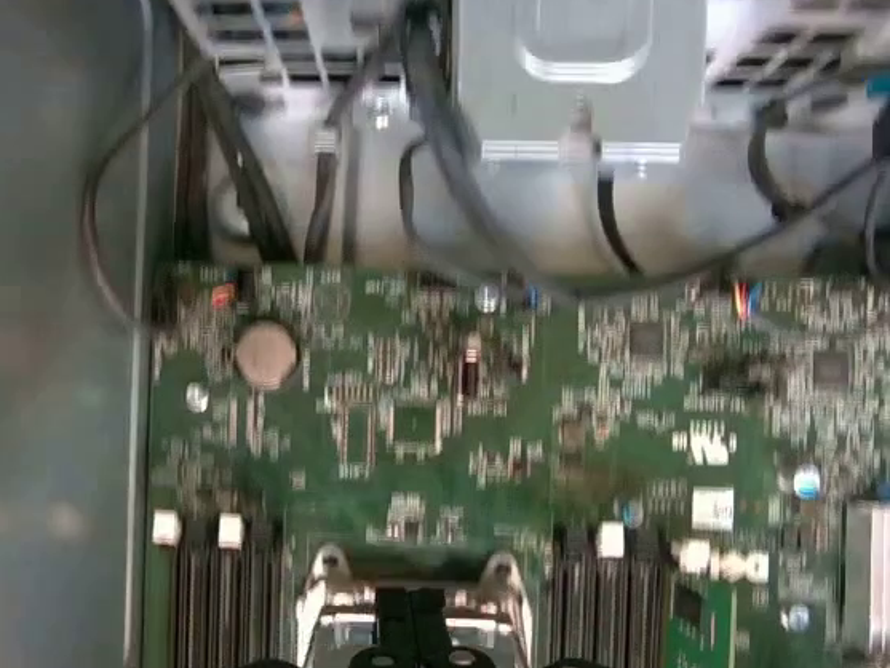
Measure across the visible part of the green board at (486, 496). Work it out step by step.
True size ≈ 22.3 cm
Opposite edges: (149, 481), (840, 512)
Size in pixels = √((840 - 149)² + (512 - 481)²) = 692 px
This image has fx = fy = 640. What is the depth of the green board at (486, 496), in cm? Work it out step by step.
Distance from the camera = focal length · true size / size in pixels = 640 · 22.3 / 692 = 20.6 cm
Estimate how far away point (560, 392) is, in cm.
20.4
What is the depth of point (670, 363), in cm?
20.2
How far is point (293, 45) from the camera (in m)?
0.189
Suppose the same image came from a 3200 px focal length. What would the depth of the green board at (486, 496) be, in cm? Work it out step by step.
Distance from the camera = focal length · true size / size in pixels = 3200 · 22.3 / 692 = 103.1 cm
